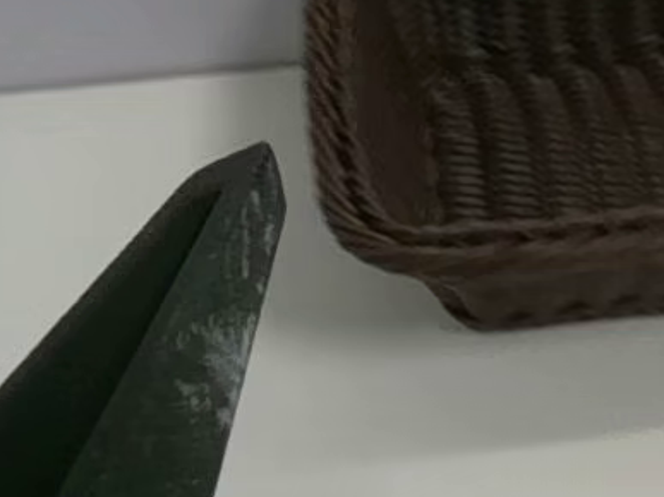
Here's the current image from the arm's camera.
The camera sees pixel x=633, y=432 at a depth of 40 centimetres.
The range from the camera to pixel x=563, y=213 is 45 centimetres.
Pixel x=67, y=211 and pixel x=498, y=453 are 22 centimetres apart.
Measured from the camera, pixel x=498, y=453 sits behind pixel x=144, y=239 by 30 centimetres.
The estimated depth of pixel x=229, y=101 from the camera is 54 centimetres.
